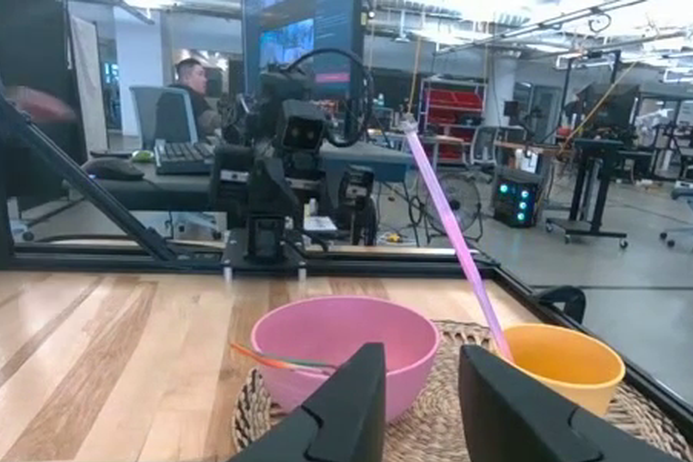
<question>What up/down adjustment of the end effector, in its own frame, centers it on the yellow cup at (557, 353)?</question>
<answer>Shift 118 millimeters down.</answer>
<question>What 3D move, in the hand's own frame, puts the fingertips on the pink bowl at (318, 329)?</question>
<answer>Go 65 millimeters left, 152 millimeters down and 320 millimeters forward.</answer>
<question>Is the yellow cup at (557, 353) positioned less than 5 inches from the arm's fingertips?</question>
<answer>no</answer>
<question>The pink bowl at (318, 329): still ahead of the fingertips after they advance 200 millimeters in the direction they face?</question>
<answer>yes</answer>
